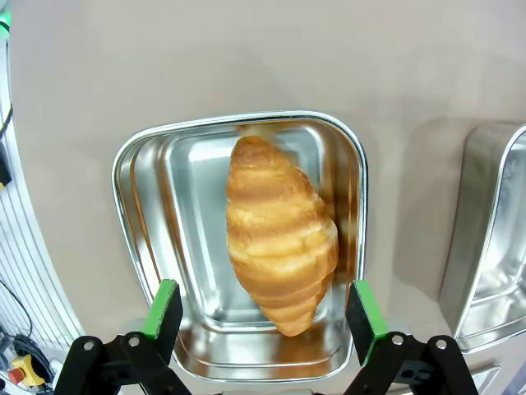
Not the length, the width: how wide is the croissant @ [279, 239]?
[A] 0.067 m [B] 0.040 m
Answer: A
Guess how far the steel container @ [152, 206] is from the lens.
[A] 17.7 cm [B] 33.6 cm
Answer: A
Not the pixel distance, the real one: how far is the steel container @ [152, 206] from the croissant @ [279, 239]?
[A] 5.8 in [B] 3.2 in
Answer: B
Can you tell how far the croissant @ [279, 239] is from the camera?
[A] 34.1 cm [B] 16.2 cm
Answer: B
